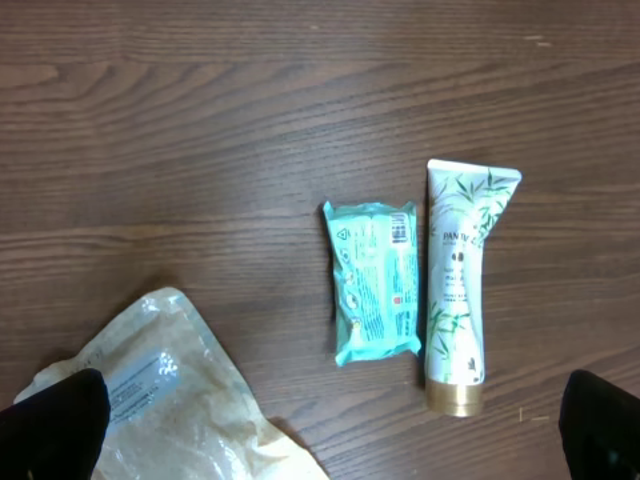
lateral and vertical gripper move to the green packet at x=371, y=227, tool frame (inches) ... 1.4 to the right / 2.8 down
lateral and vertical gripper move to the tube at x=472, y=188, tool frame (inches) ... 4.7 to the right / 1.8 down
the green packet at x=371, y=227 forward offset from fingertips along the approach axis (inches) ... 9.7
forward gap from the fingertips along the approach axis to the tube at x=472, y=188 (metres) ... 0.272
